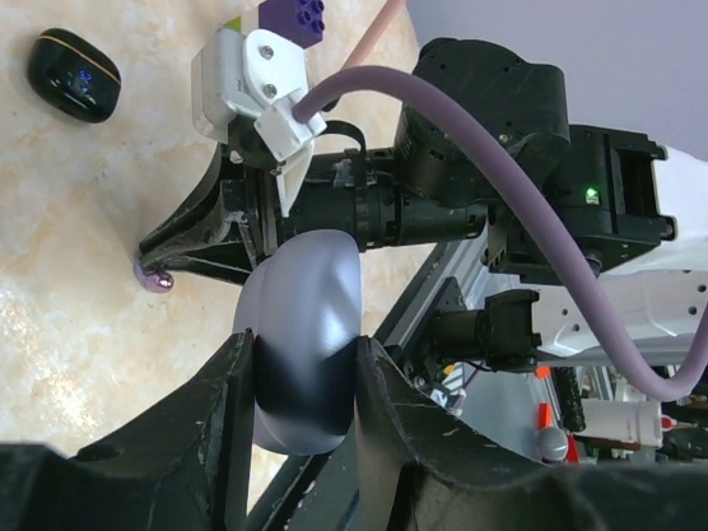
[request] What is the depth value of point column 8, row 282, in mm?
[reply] 277 mm
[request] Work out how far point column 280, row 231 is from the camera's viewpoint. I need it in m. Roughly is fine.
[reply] 0.27 m
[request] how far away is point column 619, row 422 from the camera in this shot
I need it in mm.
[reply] 1167 mm
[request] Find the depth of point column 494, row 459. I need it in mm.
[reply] 75 mm
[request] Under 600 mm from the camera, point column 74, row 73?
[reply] yes
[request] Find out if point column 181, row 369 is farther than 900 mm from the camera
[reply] no
